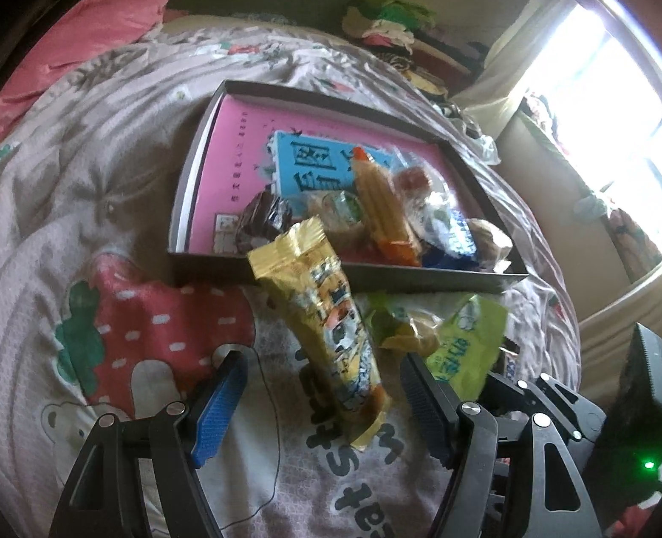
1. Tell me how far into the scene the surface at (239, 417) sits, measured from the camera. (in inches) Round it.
4 inches.
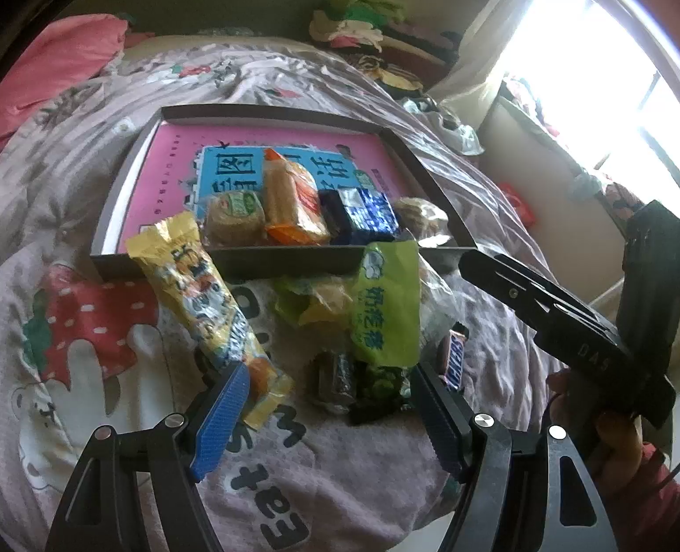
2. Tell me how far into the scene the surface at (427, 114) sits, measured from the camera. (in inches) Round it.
49 inches.
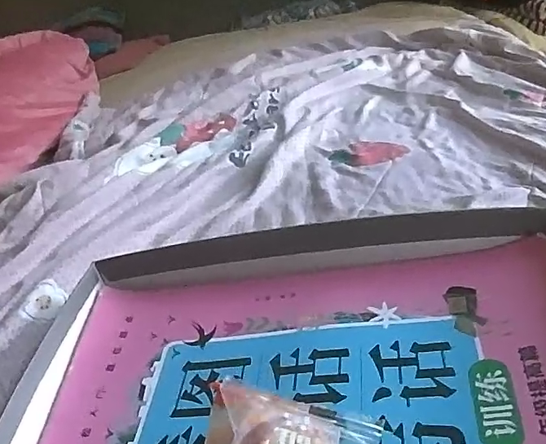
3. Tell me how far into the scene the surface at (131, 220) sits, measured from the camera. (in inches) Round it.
16 inches.
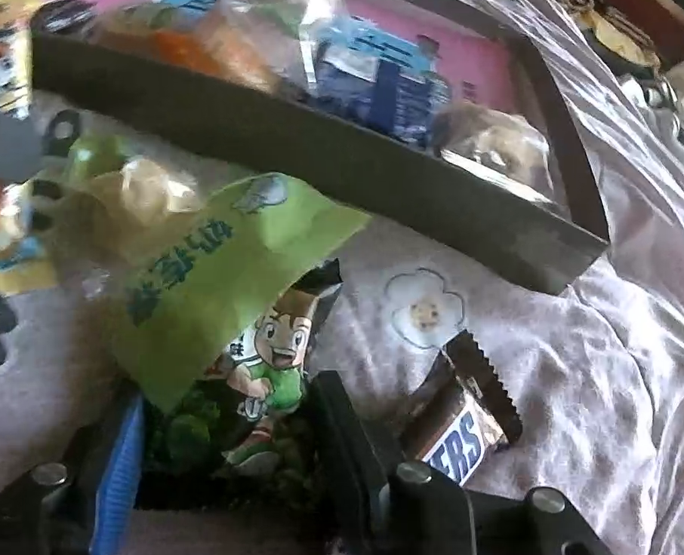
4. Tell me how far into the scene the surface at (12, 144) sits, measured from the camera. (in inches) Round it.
4 inches.
